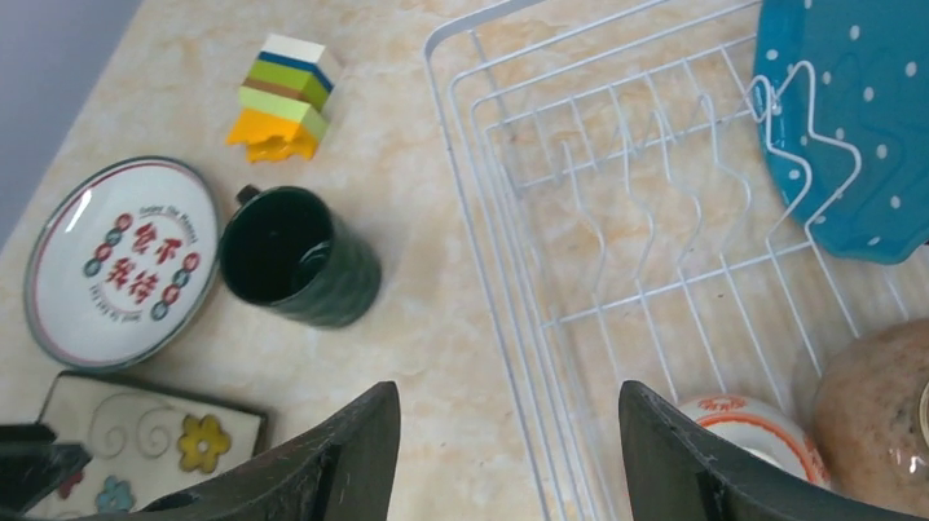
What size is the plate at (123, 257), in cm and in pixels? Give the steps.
Physical size ≈ 20.2 cm
Edge pixels: (51, 356), (193, 172)
Size in the image = √((193 - 51)² + (356 - 172)²) = 232 px
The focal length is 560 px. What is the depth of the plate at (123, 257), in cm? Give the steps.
Depth = focal length × physical size / size in the image = 560 × 20.2 / 232 = 48.8 cm
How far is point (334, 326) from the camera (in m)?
0.439
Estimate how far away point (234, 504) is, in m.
0.069
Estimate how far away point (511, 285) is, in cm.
43.1
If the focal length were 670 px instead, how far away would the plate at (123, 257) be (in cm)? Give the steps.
Depth = focal length × physical size / size in the image = 670 × 20.2 / 232 = 58.3 cm
